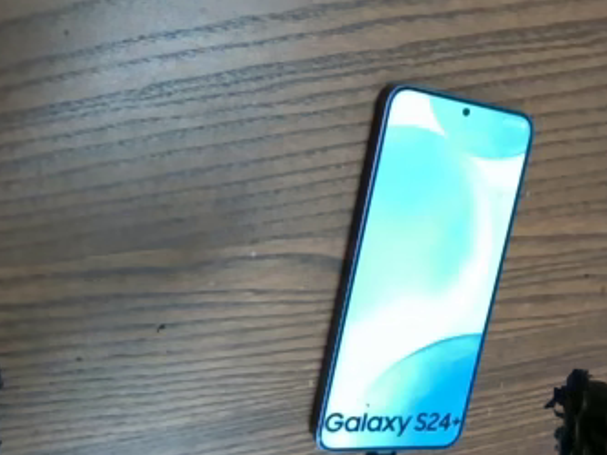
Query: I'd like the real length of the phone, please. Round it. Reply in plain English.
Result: The object referred to as the phone is roughly 16 centimetres long.
